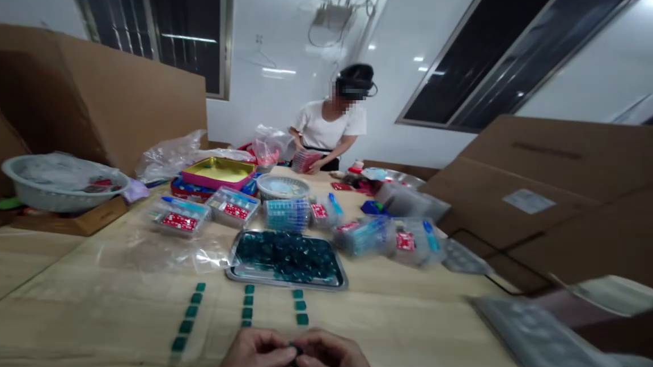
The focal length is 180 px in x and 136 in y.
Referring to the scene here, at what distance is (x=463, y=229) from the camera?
34.96 inches

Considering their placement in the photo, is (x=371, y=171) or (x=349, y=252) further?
(x=371, y=171)

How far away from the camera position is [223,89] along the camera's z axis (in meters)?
1.535

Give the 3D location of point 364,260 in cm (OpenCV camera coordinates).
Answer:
(10.6, 31.0, 59.2)

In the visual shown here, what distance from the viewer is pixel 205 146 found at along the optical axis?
0.969 meters

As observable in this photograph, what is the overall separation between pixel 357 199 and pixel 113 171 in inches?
39.68

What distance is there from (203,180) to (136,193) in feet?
0.749

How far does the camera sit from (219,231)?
0.498 m

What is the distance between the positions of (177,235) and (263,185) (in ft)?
1.332

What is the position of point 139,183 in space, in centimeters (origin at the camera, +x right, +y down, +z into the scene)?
(-65.6, -0.3, 46.4)

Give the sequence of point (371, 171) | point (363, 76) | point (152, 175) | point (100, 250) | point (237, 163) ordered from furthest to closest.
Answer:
point (371, 171) → point (363, 76) → point (237, 163) → point (152, 175) → point (100, 250)

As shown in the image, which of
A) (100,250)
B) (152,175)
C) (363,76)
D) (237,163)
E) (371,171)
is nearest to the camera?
(100,250)

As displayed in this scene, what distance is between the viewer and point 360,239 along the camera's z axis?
54.2cm

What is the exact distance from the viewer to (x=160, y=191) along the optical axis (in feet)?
1.868

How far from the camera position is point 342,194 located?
101.9 cm

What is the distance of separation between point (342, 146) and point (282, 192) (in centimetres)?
69.6

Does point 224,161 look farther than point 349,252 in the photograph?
Yes

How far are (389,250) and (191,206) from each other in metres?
0.630

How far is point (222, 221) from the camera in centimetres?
50.5

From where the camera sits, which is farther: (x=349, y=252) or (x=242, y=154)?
(x=242, y=154)

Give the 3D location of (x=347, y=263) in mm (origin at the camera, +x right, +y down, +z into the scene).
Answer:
(54, 306, 547)

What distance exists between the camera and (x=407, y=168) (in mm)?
2790

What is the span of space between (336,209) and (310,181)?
492mm
